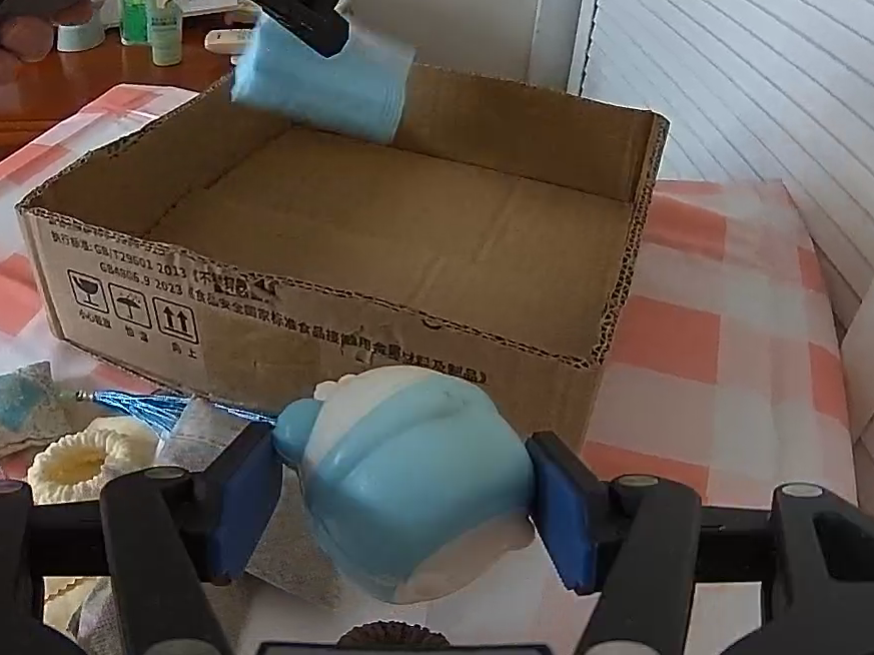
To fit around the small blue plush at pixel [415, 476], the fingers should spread 38mm.
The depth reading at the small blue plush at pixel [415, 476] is 116mm.
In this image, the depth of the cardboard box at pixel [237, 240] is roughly 387mm.
